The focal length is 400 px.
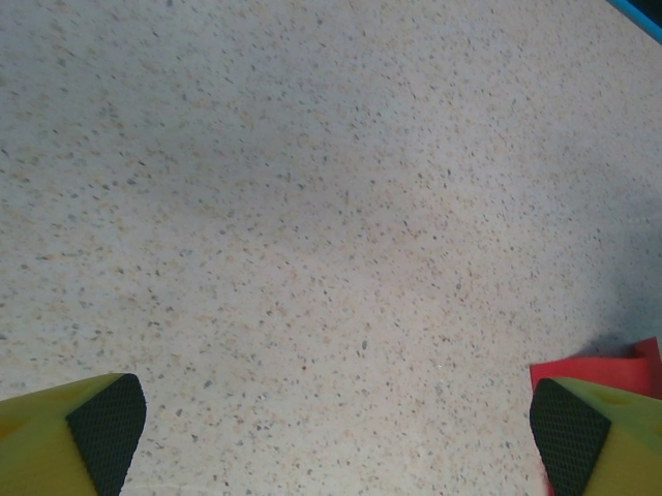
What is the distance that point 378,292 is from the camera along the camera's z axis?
0.26 metres

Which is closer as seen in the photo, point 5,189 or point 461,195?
point 5,189

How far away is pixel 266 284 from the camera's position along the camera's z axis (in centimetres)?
23.1

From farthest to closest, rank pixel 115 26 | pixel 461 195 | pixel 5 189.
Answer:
pixel 461 195 > pixel 115 26 > pixel 5 189

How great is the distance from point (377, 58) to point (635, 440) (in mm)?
278

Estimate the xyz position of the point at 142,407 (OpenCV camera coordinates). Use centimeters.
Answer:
(-4.5, 3.8, 9.5)

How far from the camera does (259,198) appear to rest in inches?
9.33

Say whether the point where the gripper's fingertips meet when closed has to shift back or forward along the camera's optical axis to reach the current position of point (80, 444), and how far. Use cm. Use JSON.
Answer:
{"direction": "back", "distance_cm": 2.0}

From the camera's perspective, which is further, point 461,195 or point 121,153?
point 461,195

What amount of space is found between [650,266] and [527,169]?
17.4 cm

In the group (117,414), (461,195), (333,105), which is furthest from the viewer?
(461,195)

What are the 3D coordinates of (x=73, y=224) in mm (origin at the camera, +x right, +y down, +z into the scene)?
(-127, -11, 197)

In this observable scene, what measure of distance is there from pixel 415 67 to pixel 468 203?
109 millimetres

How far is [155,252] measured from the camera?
8.28 inches

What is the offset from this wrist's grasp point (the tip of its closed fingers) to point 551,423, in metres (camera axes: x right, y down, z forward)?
(0.046, 0.004, -0.008)

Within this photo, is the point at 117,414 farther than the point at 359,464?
No

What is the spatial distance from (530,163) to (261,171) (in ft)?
0.76

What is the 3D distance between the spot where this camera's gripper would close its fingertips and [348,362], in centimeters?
15.6

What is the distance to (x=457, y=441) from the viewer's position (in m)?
0.27

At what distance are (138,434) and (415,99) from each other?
274 millimetres

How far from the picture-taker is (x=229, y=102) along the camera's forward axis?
238 mm

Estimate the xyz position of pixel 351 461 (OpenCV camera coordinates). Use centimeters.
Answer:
(1.2, 12.7, 23.7)

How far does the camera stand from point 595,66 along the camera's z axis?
0.39 m

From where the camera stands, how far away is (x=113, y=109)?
21.2 centimetres

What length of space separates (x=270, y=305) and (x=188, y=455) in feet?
0.28

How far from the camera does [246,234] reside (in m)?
0.23

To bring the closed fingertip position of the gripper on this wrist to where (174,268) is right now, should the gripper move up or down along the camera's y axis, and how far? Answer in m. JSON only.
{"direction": "up", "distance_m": 0.023}
